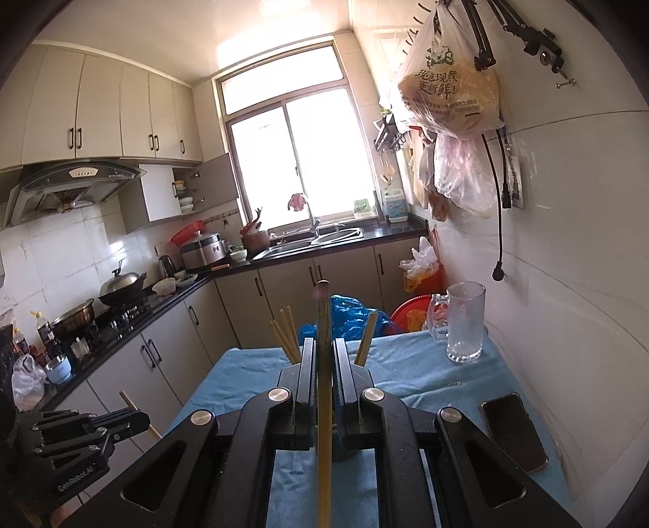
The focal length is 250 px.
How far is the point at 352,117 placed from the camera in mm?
1740

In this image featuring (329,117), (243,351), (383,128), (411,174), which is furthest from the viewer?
(329,117)

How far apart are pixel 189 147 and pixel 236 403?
6.834 feet

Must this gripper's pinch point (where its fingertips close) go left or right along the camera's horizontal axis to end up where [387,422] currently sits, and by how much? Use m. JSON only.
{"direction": "right", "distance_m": 0.020}

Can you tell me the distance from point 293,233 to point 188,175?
3.842 ft

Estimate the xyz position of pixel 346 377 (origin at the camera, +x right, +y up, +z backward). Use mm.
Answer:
(10, -38, -91)

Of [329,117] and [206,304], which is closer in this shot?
[206,304]

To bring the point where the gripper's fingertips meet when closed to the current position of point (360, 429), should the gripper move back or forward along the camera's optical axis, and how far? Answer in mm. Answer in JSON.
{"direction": "back", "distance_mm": 61}

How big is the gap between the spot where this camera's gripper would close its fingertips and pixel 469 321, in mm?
404

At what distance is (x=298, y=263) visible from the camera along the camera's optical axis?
60.56 inches

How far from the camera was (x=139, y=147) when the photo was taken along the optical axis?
114.4 cm

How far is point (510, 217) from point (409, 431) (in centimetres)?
64.7

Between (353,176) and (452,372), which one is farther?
(353,176)

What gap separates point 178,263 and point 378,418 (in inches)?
84.54

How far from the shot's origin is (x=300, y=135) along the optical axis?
72.87 inches

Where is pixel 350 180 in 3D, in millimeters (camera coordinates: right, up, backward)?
(248, 820, -1915)

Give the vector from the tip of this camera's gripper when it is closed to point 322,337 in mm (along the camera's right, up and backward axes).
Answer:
(0, 9, 8)

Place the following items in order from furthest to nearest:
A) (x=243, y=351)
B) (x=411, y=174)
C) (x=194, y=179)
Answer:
(x=194, y=179) > (x=411, y=174) > (x=243, y=351)

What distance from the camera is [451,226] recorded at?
36.92 inches

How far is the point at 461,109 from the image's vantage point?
35.7 cm

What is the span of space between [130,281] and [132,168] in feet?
2.174

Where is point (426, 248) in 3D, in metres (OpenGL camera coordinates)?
(0.530, 0.160, -1.154)

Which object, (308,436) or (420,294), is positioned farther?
(420,294)

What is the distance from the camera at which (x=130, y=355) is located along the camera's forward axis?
85.8 centimetres

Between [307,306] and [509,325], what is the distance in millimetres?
1238

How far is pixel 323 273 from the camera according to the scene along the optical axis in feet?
5.032

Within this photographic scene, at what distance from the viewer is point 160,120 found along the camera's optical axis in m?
1.309
